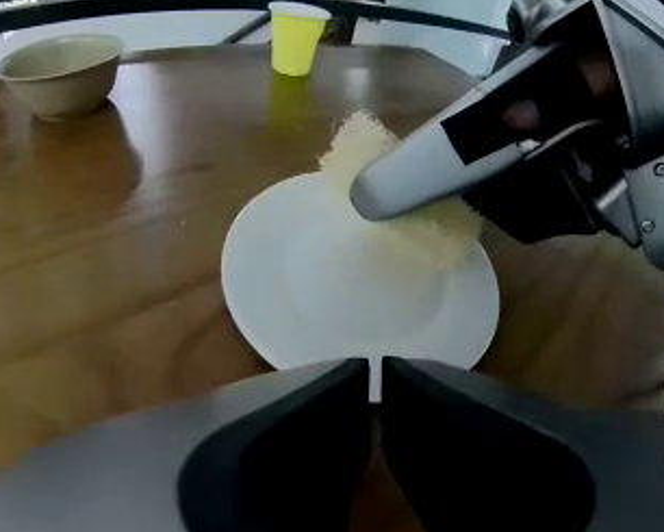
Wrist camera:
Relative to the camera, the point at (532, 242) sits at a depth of 16.7 centimetres.
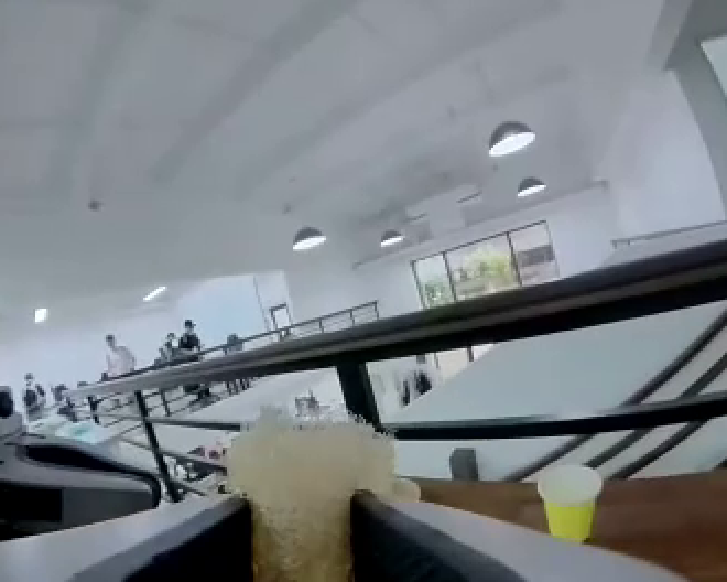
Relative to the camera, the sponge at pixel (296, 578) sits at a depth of 8.1 centimetres.
